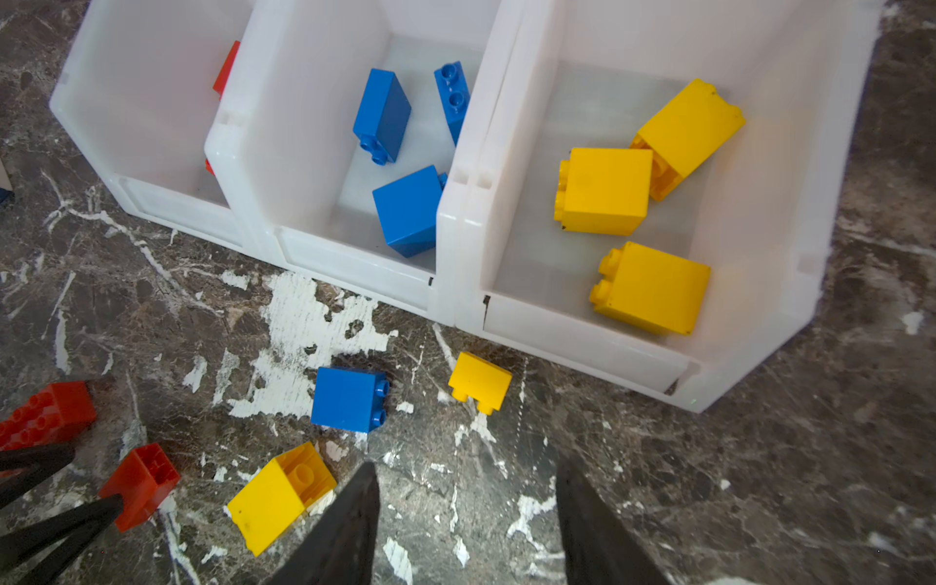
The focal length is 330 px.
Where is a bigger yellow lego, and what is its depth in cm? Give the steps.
Position in the image: (277, 498)
Edges: (258, 472), (299, 517)
Size in pixels = √((299 - 258)² + (517 - 472)²) = 61 px
Real size ≈ 3.3 cm
Depth = focal length × real size / size in pixels = 330 × 3.3 / 61 = 17.9 cm
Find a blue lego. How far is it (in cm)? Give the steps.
Position in the image: (350, 400)
Edges: (314, 395), (384, 404)
Size in pixels = √((384 - 314)² + (404 - 395)²) = 71 px
Real size ≈ 4.2 cm
Depth = focal length × real size / size in pixels = 330 × 4.2 / 71 = 19.5 cm
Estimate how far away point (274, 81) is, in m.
0.158
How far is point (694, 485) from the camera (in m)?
0.172
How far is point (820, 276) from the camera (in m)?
0.106
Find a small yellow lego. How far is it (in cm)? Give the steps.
Position in the image: (479, 382)
Edges: (453, 372), (504, 396)
Size in pixels = √((504 - 453)² + (396 - 372)²) = 56 px
Real size ≈ 3.1 cm
Depth = focal length × real size / size in pixels = 330 × 3.1 / 56 = 18.3 cm
